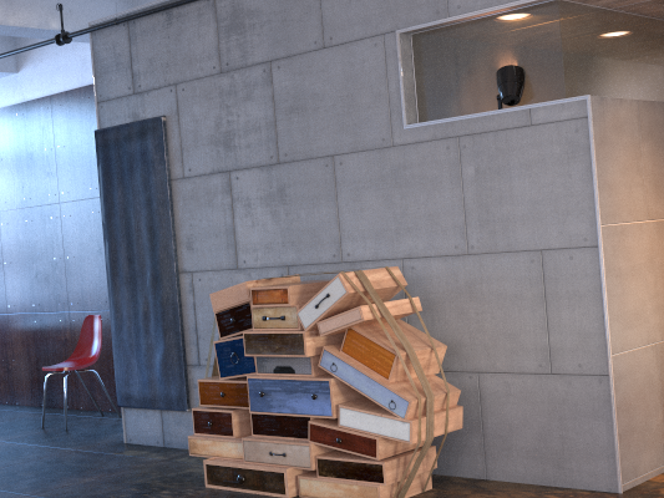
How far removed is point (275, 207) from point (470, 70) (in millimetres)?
1756

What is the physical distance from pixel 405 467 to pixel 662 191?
2204mm

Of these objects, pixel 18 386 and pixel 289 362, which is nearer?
pixel 289 362

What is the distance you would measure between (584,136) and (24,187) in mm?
7174

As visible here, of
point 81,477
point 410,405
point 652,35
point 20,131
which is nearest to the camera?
point 410,405

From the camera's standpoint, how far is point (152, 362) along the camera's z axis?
27.9ft

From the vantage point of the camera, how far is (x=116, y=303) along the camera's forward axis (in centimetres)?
874

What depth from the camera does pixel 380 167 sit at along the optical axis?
6877mm

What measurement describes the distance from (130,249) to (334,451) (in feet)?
9.54

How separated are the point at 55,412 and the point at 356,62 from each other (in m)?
5.70

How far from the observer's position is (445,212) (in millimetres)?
6560

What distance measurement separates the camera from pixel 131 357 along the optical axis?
8670 mm

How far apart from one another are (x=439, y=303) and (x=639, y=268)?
1.20 metres

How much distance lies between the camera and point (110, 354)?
34.9 ft

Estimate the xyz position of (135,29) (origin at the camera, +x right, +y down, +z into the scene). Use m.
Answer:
(-1.50, -1.67, 8.43)

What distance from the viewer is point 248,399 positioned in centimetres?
674

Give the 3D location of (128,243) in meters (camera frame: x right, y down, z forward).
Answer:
(-1.57, -0.04, 8.60)

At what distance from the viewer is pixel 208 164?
7.97 meters

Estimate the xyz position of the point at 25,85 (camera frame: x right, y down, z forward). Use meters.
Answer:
(-3.14, -1.68, 11.37)

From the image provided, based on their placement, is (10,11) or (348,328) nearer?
(348,328)

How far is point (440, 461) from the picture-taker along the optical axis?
6703 mm

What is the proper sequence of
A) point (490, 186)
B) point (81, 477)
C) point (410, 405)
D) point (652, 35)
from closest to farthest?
1. point (410, 405)
2. point (490, 186)
3. point (652, 35)
4. point (81, 477)

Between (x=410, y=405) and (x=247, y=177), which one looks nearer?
(x=410, y=405)
